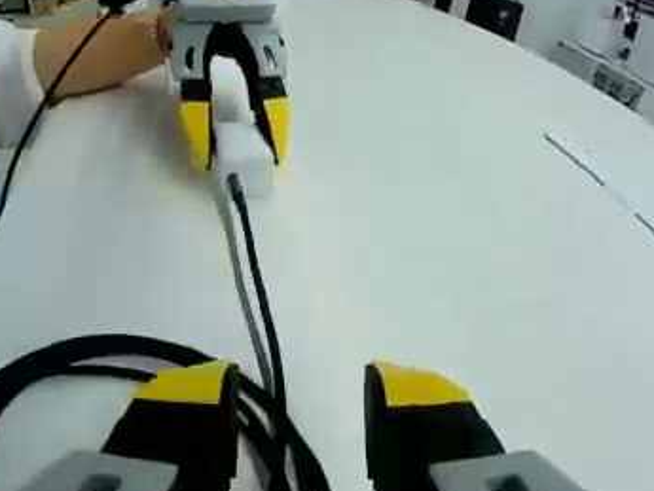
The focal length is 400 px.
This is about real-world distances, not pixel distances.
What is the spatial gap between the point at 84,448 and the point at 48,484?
3.78 inches

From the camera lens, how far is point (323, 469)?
0.14m

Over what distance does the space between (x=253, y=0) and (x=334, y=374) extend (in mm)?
262

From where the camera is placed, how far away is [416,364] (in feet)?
0.61

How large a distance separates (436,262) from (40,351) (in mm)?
226

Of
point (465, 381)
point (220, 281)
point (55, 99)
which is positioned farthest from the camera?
point (55, 99)

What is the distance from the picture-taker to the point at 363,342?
0.634ft

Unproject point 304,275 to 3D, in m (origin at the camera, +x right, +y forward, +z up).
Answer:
(-0.012, 0.222, -0.017)

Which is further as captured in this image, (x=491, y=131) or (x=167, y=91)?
(x=491, y=131)

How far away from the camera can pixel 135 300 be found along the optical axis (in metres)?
0.19

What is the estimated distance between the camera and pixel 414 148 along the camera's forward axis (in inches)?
14.35

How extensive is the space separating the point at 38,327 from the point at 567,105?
835 millimetres

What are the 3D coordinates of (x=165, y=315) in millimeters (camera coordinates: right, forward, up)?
(-78, 184, -36)

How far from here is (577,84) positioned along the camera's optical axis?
85.1 cm

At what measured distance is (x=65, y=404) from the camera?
0.14m

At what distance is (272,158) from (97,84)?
0.846 feet

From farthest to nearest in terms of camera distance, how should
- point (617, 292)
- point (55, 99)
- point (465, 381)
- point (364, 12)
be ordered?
point (364, 12)
point (55, 99)
point (617, 292)
point (465, 381)

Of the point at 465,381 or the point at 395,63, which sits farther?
the point at 395,63

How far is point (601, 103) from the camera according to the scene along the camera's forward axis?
0.75 meters

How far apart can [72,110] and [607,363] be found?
0.49 meters

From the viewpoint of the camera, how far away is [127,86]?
0.39 m

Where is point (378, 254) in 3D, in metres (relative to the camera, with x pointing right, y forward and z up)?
(0.031, 0.244, -0.006)
